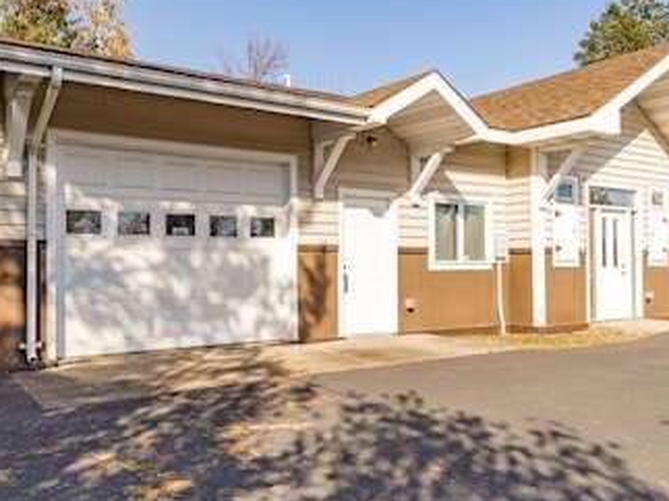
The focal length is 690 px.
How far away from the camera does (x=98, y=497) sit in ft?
12.1

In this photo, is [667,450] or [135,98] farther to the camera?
[135,98]

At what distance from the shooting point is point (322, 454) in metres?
4.39

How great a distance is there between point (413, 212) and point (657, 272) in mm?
5675

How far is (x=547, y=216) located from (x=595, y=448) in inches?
253

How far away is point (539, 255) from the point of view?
1037 cm

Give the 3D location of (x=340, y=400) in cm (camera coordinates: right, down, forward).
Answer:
(6, 124, 584)

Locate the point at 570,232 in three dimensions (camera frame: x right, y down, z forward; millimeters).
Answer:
(3776, -294, 10868)

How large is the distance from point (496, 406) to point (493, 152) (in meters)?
5.86

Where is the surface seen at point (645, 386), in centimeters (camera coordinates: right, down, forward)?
(293, 126, 649)

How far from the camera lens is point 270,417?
530 cm

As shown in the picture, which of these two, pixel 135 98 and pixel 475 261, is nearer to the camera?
pixel 135 98

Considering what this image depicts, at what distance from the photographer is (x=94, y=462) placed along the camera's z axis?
4261 mm

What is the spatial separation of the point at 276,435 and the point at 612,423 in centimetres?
248

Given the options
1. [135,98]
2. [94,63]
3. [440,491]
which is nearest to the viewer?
[440,491]

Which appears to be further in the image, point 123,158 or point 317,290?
point 317,290

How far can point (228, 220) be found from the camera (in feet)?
27.9

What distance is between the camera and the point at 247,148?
27.8 feet

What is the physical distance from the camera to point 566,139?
32.4ft

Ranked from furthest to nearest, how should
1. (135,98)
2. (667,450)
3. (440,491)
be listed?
(135,98) → (667,450) → (440,491)

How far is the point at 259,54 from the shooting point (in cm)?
2830

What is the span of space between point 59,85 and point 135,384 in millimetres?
2840

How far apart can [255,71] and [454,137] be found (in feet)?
66.6
